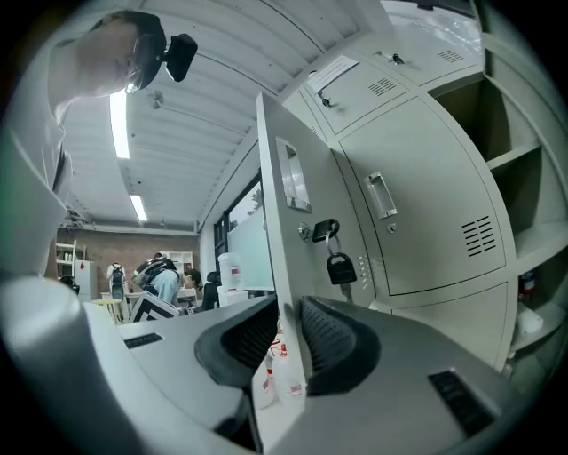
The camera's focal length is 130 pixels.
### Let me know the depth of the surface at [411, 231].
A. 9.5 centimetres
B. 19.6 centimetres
B

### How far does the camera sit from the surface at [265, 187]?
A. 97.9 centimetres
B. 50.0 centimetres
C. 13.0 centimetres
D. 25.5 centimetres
C

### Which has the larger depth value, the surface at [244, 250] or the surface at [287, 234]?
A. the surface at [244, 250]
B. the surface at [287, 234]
A

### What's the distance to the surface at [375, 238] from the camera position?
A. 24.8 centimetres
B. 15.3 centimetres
A

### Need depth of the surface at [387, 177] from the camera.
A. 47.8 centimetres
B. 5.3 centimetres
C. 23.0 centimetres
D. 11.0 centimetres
C

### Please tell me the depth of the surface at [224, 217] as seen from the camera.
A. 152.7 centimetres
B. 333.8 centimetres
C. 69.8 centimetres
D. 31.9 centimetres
B

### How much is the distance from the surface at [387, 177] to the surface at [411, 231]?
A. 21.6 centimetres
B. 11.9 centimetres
B

